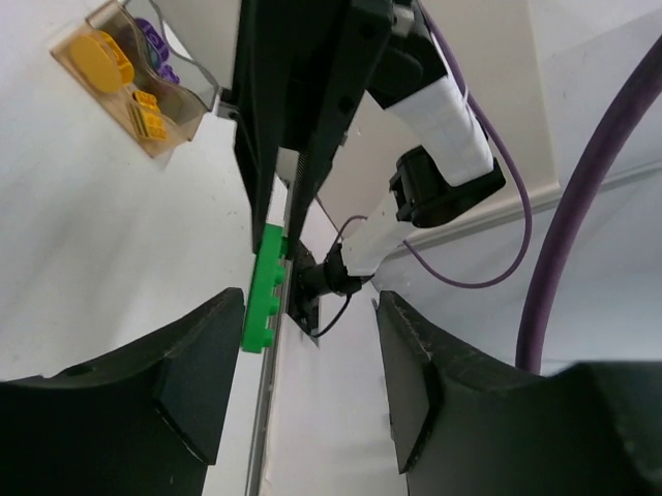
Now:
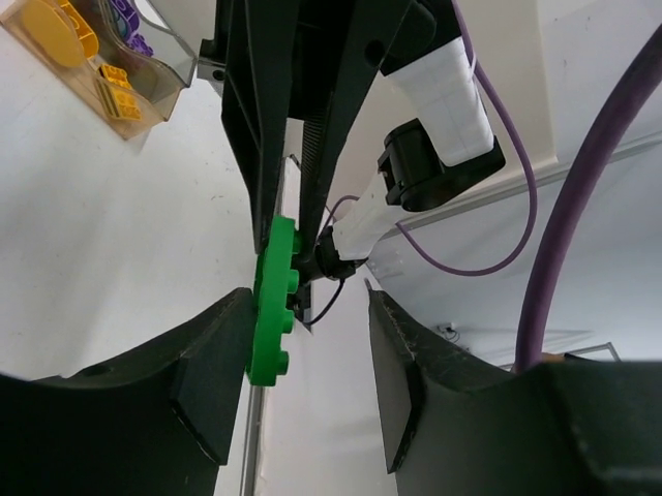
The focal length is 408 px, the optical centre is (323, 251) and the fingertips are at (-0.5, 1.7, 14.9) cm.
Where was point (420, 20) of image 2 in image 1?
[405, 64]
